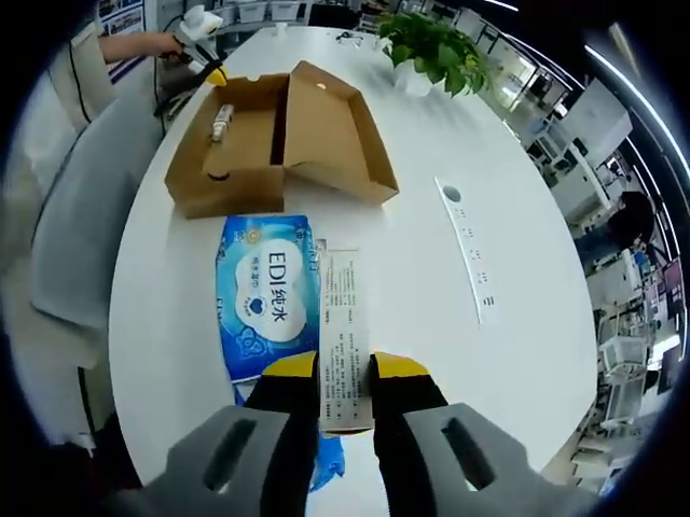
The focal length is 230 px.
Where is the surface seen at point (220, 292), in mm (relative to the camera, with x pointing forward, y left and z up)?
(215, 135, -41)

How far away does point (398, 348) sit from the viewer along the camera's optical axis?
262 millimetres

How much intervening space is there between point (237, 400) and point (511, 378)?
406mm

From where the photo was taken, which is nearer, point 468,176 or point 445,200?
point 445,200

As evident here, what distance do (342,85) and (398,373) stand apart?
512 millimetres

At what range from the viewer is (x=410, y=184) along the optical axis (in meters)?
0.381

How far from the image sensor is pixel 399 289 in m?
0.295

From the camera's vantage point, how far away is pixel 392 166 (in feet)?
1.291

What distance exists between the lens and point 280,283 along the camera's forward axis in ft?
0.749

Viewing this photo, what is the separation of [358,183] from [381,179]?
0.255 feet

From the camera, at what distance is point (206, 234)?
0.893 feet

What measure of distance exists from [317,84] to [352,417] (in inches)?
20.68

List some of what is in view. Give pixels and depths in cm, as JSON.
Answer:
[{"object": "counter", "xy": [431, 269], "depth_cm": 31.7}, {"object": "white printed leaflet", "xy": [343, 323], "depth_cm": 11.5}]

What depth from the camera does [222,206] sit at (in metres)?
0.266

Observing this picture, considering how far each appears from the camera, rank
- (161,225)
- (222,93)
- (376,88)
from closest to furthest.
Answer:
(161,225)
(222,93)
(376,88)

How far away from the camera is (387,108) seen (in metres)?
0.494

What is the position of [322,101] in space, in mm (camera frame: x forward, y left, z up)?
(362, 44, 291)

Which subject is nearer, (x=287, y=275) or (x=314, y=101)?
(x=287, y=275)
